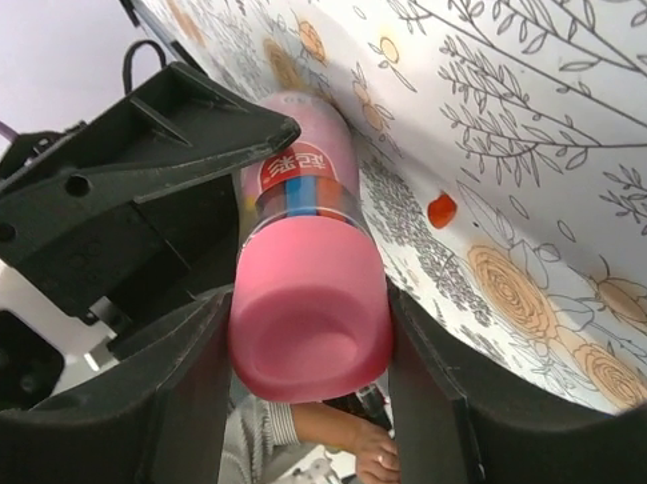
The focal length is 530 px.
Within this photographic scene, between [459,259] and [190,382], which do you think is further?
[459,259]

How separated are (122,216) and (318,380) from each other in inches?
5.17

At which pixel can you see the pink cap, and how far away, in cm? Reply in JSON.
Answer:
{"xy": [310, 307], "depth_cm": 12.5}

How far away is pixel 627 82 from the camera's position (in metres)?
0.086

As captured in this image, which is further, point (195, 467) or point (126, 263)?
point (126, 263)

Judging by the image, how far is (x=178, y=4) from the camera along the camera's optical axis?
388mm

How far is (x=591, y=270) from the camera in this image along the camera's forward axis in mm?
127

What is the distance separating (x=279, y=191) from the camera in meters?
0.157

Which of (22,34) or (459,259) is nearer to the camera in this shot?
(459,259)

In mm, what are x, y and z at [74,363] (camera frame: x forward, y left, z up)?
(232, 111, -54)

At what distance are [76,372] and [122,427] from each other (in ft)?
0.634

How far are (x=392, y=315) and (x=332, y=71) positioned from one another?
108 mm

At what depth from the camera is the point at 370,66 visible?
6.55 inches

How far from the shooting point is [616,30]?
0.082 metres

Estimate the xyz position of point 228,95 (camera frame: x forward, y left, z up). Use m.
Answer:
(0.189, 0.034, 0.053)

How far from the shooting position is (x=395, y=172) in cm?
20.2

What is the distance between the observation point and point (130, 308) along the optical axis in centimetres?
24.1

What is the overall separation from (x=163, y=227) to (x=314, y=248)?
123mm
